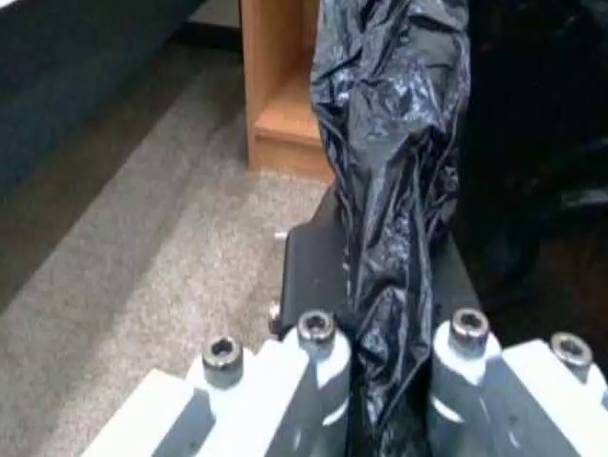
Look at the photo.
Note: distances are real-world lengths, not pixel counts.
Operator: Distance of the spot at pixel (518, 13) relative to the spot at pixel (503, 277)?
Robot: 91 millimeters.
Operator: How far from the camera would you say the spot at pixel (252, 272) is?
Robot: 676 millimeters.
Operator: Tell me which of the spot at pixel (558, 127) and the spot at pixel (518, 13) sits nearer to the lens.
Robot: The spot at pixel (518, 13).
Operator: is the camera less than 50 millimeters away from the spot at pixel (382, 57)
Robot: No.
Operator: i need the depth for the spot at pixel (439, 187)
Robot: 110 millimeters.
Operator: Checking: how far is the spot at pixel (563, 281) from my camera right now?
Robot: 198 millimeters.
Operator: I want to know how far the spot at pixel (503, 277) is from the camera.
Robot: 203 millimeters.
